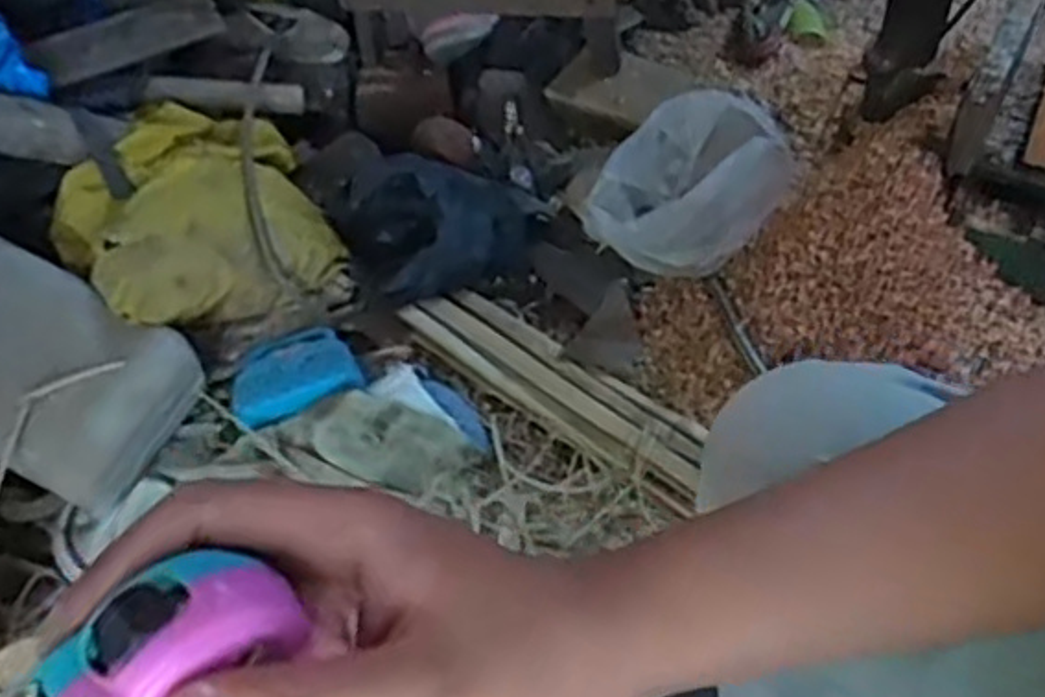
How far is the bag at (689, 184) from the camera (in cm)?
119.2
